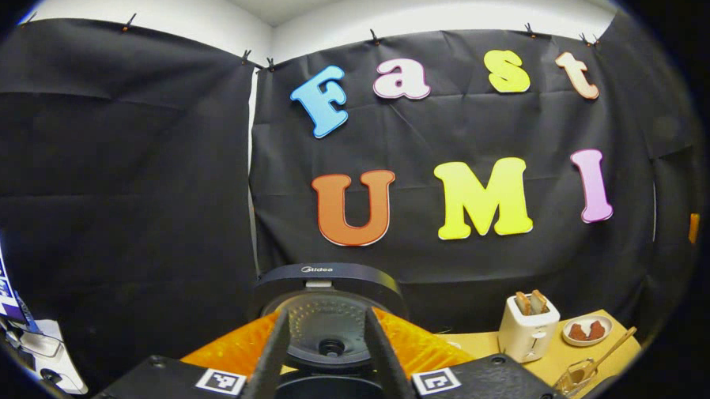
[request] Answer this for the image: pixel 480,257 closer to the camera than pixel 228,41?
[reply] Yes.
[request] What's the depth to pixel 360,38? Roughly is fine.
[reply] Approx. 108 cm.
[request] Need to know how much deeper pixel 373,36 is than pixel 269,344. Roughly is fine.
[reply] Approx. 87 cm.
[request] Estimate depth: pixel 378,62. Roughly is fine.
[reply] Approx. 99 cm.
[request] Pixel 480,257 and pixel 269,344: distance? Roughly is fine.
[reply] Approx. 78 cm.
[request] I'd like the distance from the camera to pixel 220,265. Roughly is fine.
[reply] Approx. 88 cm.
